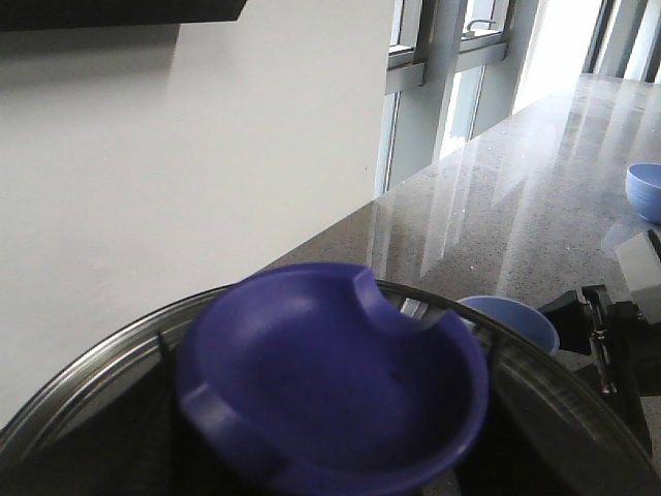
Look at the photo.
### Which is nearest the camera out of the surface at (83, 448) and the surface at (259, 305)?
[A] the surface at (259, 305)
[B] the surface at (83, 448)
B

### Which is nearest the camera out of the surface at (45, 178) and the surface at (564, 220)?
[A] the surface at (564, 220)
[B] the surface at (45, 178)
B

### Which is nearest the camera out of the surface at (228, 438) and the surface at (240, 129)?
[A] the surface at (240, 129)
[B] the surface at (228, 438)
B

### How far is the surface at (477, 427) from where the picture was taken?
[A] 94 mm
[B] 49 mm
A

